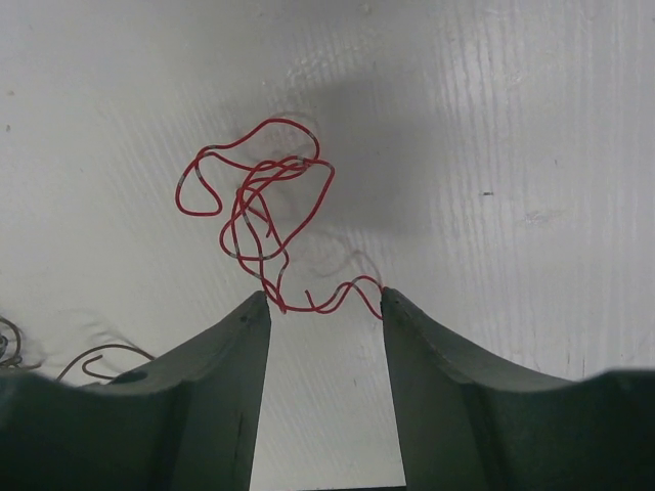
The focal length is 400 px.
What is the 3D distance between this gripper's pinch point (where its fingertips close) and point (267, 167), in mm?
64

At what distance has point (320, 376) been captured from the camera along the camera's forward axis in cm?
22.2

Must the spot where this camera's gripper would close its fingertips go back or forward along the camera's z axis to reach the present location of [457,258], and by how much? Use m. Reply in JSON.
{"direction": "forward", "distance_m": 0.031}

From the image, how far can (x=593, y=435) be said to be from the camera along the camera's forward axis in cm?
3.7

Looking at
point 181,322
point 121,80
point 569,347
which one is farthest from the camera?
point 181,322

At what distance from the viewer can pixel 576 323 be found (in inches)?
7.36

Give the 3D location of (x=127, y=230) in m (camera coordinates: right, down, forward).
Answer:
(-0.100, -0.010, 0.197)

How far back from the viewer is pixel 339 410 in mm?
231

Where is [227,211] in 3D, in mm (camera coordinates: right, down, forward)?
(-47, -18, 185)

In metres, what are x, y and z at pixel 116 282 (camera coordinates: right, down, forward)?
(-0.114, 0.017, 0.212)

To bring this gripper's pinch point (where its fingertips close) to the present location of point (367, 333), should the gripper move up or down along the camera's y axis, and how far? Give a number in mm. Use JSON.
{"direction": "down", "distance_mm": 25}

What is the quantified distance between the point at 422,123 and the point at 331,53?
44 millimetres

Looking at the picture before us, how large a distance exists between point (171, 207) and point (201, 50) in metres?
0.07

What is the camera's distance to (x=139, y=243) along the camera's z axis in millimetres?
200

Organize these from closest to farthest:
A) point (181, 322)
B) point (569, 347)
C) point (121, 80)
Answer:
point (121, 80)
point (569, 347)
point (181, 322)

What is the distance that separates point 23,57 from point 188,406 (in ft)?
0.60

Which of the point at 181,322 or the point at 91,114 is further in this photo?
the point at 181,322

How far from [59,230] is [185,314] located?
7.6cm

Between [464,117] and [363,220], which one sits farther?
[363,220]

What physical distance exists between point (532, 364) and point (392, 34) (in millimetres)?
167

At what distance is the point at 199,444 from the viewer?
6.9 cm

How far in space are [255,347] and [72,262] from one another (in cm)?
14.7

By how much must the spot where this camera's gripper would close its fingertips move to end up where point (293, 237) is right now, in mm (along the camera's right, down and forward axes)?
(-15, -24, 37)

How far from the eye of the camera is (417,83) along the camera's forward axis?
15.1cm

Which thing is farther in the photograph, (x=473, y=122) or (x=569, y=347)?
(x=569, y=347)

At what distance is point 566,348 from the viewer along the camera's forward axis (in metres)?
0.19

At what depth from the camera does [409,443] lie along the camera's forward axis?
10.4 cm
